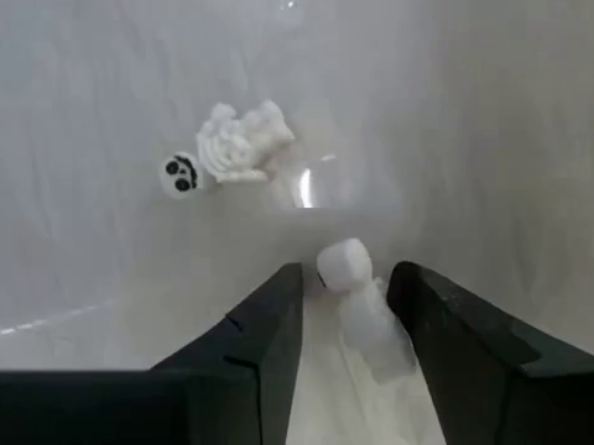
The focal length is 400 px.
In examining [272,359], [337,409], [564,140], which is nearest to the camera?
[272,359]

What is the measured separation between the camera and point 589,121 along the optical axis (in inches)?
3.47

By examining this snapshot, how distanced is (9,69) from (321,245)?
9.8cm

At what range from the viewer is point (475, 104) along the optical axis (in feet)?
0.30

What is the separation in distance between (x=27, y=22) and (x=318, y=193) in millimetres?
91

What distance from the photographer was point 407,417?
106 mm

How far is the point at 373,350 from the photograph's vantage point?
9.8 centimetres

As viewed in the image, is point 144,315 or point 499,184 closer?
point 499,184

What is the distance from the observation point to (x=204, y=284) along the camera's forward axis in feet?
0.37

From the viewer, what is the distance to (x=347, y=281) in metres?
0.10

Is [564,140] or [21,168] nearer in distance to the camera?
[564,140]

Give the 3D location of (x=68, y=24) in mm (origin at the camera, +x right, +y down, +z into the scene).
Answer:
(-60, -53, 111)

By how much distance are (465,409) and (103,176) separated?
0.346 ft

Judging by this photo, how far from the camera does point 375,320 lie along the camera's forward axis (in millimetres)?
98

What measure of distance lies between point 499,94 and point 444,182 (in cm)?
2.4

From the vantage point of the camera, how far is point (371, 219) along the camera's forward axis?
10.1cm

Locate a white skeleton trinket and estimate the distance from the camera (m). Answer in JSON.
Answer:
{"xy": [359, 303], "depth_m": 0.099}

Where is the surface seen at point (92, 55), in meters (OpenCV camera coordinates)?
(-0.054, -0.044, 0.111)
